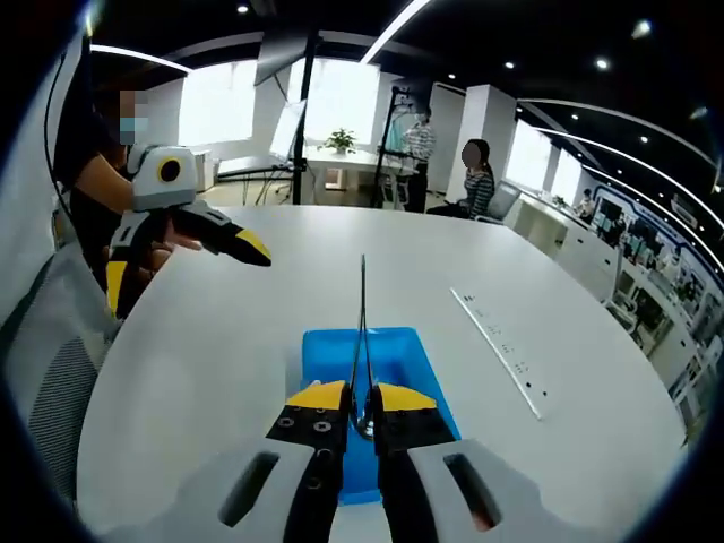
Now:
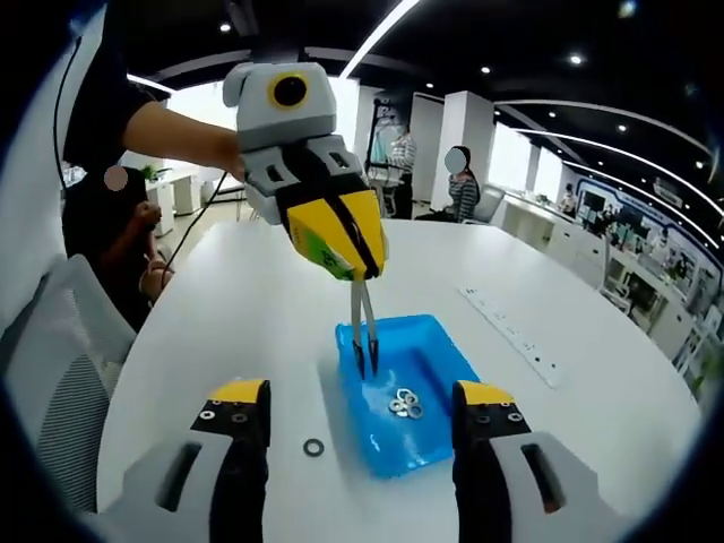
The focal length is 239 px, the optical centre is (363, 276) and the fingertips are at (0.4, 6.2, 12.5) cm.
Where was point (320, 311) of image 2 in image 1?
[304, 308]
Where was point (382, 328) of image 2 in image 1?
[356, 339]
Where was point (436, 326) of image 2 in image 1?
[415, 341]
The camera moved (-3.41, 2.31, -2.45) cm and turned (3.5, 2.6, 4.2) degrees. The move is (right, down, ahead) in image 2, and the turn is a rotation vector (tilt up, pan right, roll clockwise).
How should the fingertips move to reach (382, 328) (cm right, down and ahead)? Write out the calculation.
Same point in image 1: (356, 339)
Lens distortion: small
Corrected for the turn = (356, 339) rotated by (-3.5, -2.6, -4.2) degrees = (350, 356)
Parallax in x = 350 − 382 = -32 px
Pixels from centre = 350 − 363 = -13 px
Depth = (focal length × move right − pixels from centre × move ahead) / parallax = (239 × (-3.41) − (-13) × (-2.45)) / (-32) = (-814.99 − 31.85) / (-32) = -846.84 / (-32) = 26.5 cm
Right of the camera ≈ 2.2 cm
Down from the camera ≈ 5.9 cm
From the fingertips = (right, down, depth) − fingertips = (2.2, 5.9, 26.5) − (0.4, 6.2, 12.5) = (1.8, -0.3, 14.0) cm
Between the fingers? no
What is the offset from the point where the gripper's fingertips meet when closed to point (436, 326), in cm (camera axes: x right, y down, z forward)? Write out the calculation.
Same point in image 1: (415, 341)
Lens distortion: small
Corrected for the turn = (415, 341) rotated by (-3.5, -2.6, -4.2) degrees = (410, 353)
Parallax in y = 353 − 326 = 27 px
Pixels from centre = 353 − 276 = 77 px
Depth = (focal length × move down − pixels from centre × move ahead) / parallax = (239 × 2.31 − 77 × (-2.45)) / 27 = (552.09 − (-188.65)) / 27 = 740.74 / 27 = 27.4 cm
Right of the camera ≈ 8.7 cm
Down from the camera ≈ 6.0 cm
From the fingertips = (right, down, depth) − fingertips = (8.7, 6.0, 27.4) − (0.4, 6.2, 12.5) = (8.3, -0.2, 14.9) cm
Between the fingers? no
